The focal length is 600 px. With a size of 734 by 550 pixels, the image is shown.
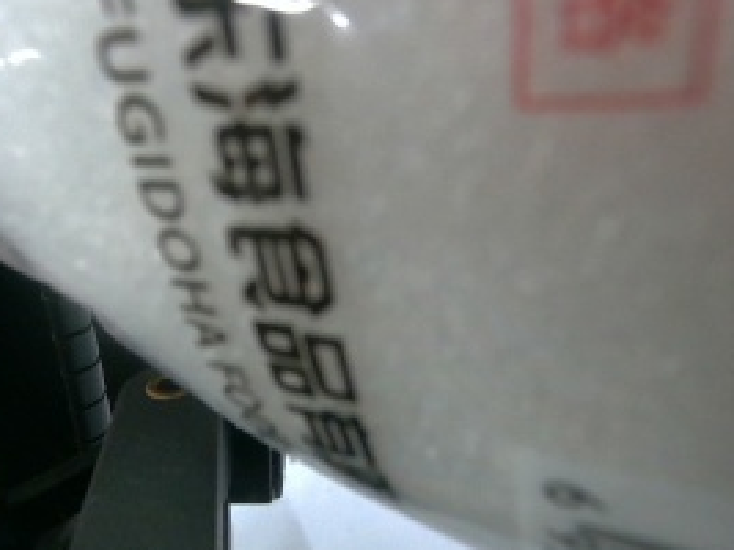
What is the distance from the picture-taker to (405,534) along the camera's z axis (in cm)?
25.5

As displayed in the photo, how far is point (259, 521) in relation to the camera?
0.308 m

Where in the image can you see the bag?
(515, 207)

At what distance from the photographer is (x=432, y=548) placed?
0.803 ft

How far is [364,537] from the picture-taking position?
0.875 ft
